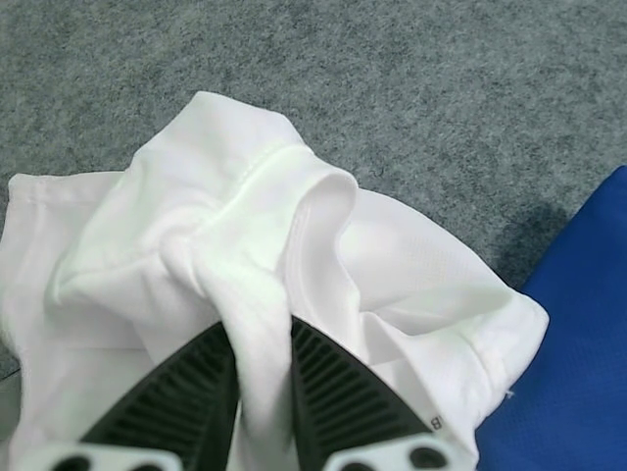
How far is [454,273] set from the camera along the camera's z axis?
6.42 inches

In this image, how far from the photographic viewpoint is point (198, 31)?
0.275m

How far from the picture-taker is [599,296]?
16.6 centimetres

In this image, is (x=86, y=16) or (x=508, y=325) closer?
(x=508, y=325)

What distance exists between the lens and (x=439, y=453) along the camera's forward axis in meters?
0.075

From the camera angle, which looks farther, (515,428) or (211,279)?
(515,428)

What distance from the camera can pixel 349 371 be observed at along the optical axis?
10.1cm

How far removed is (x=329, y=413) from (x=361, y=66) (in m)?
0.206

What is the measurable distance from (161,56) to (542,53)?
21.9cm

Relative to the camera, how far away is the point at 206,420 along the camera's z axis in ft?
0.288

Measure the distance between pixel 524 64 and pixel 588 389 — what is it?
0.163m

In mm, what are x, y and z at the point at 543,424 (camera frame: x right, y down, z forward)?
(78, 66, 155)

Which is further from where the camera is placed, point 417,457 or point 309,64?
point 309,64

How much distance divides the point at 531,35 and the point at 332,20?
0.111 m

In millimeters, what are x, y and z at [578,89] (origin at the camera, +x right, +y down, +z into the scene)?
(130, -73, 223)

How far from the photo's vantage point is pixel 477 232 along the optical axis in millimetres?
206

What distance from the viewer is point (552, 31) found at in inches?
9.31
